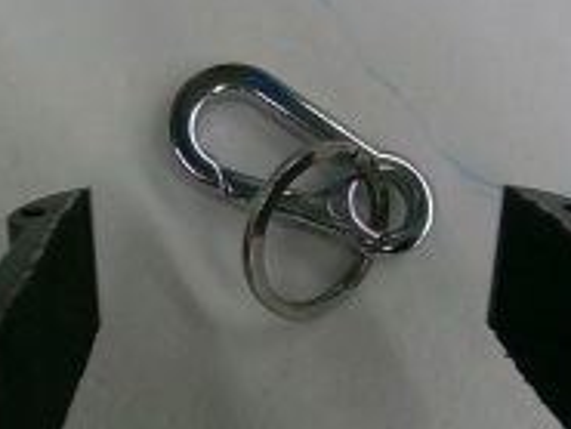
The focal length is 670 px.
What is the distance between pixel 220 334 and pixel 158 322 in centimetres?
1.1

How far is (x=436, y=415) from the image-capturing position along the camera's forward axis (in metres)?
0.128

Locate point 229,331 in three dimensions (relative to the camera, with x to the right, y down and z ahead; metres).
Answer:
(-0.010, 0.021, 0.122)

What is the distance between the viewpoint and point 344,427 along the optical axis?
0.124 m

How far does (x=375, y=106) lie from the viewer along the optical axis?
0.432 ft

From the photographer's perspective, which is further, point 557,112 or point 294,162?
point 557,112

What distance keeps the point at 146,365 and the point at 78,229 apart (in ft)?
0.125

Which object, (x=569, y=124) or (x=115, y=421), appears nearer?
(x=115, y=421)

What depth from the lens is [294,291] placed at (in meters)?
0.125

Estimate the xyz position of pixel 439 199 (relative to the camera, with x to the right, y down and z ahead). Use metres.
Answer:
(0.029, -0.003, 0.132)

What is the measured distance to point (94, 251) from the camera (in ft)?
0.385

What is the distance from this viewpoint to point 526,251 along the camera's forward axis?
0.096 m

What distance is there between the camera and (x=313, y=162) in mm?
120

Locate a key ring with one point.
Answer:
[337, 205]

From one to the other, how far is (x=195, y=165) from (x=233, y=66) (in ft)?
0.064

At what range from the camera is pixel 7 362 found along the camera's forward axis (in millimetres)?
65

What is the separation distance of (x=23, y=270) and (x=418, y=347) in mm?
81
